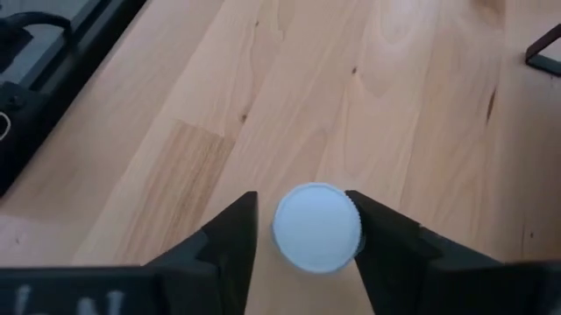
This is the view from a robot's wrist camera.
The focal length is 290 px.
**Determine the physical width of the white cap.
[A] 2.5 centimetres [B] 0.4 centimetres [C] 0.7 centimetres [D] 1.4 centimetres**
A

